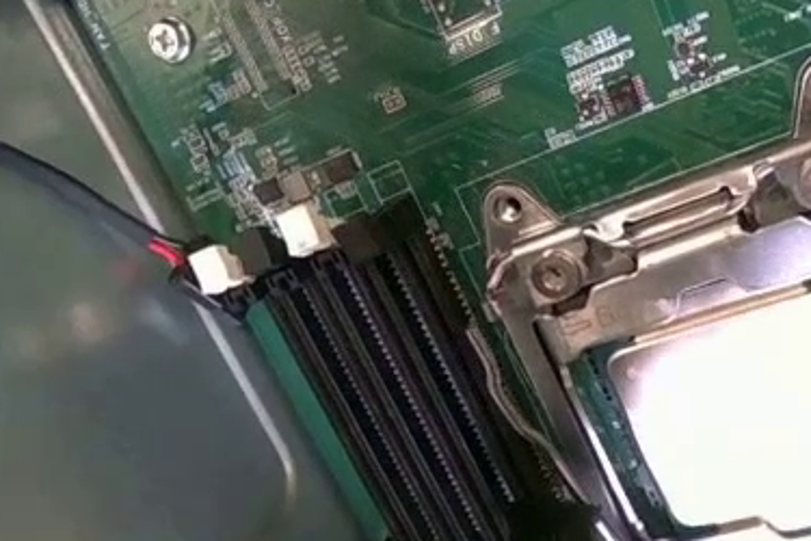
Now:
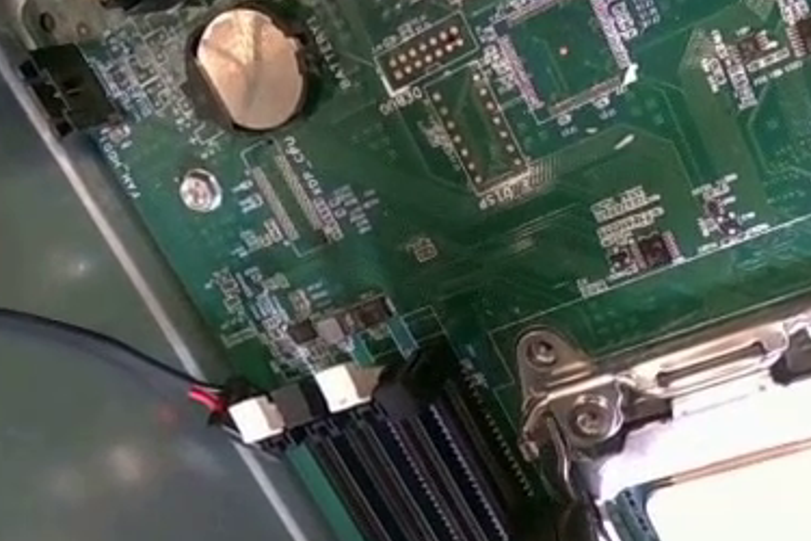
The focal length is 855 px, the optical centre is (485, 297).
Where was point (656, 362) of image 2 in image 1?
[622, 213]
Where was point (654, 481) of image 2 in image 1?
[617, 341]
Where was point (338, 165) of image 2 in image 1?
[307, 9]
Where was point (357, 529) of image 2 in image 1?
[319, 401]
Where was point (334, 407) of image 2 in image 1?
[294, 253]
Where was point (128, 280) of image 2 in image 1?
[93, 130]
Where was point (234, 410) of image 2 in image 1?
[195, 258]
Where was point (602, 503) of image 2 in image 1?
[565, 368]
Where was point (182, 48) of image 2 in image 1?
out of view
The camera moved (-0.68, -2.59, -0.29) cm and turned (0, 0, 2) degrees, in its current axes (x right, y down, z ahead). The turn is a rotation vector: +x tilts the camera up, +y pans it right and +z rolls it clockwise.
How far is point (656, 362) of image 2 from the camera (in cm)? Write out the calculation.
Same point in image 1: (622, 213)
Lens distortion: small
With the camera's turn undone = (622, 213) rotated by (0, 0, -2) degrees = (619, 208)
Shift in y = 208 − 362 = -154 px
Pixels from centre = 208 − 297 = -89 px
Depth = (focal length × move down − pixels from centre × move ahead) / shift = (855 × (-2.59) − (-89) × (-0.29)) / (-154) = (-2214.45 − 25.81) / (-154) = -2240.26 / (-154) = 14.5 cm
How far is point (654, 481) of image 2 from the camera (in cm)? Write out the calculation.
Same point in image 1: (617, 341)
Lens distortion: small
With the camera's turn undone = (617, 341) rotated by (0, 0, -2) degrees = (618, 336)
Shift in y = 336 − 481 = -145 px
Pixels from centre = 336 − 297 = 39 px
Depth = (focal length × move down − pixels from centre × move ahead) / shift = (855 × (-2.59) − 39 × (-0.29)) / (-145) = (-2214.45 − (-11.31)) / (-145) = -2203.14 / (-145) = 15.2 cm
